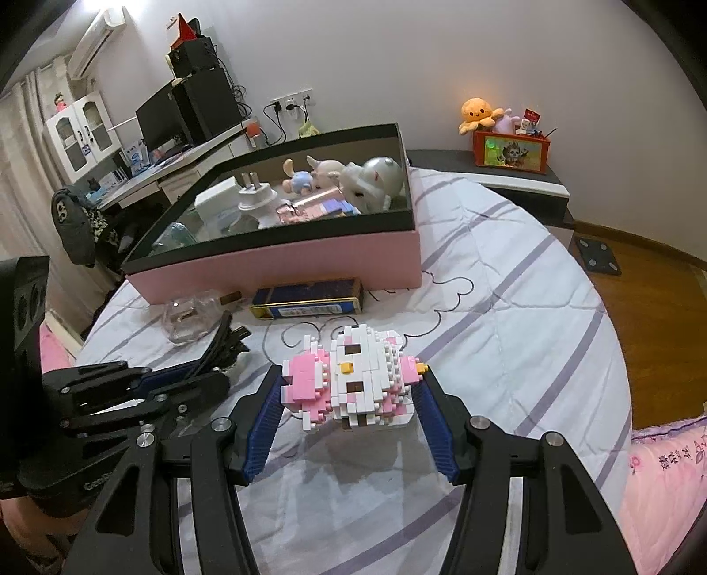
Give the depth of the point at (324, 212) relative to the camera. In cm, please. 16.6 centimetres
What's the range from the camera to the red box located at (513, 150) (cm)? 80.5 centimetres
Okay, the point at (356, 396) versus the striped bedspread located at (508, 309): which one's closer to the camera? The point at (356, 396)
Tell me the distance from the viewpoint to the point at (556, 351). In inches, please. 4.8 inches
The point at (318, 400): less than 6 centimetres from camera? No
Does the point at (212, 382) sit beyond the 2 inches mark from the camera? Yes
